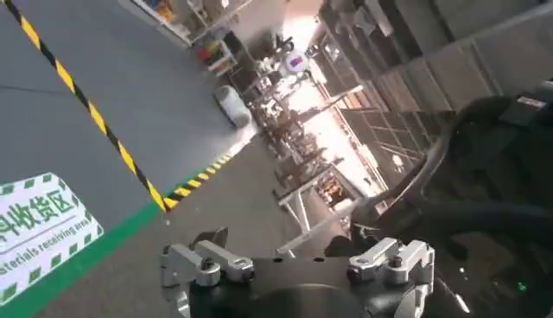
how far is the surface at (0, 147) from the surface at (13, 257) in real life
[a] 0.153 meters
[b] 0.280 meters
b
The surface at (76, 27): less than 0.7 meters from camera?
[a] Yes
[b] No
b
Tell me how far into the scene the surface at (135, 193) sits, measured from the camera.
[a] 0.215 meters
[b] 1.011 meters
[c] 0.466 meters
b
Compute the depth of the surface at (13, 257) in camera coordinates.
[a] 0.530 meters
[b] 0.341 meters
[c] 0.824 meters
a
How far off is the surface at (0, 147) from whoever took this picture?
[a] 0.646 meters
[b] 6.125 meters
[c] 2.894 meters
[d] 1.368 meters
a
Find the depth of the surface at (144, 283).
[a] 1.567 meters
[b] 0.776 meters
b
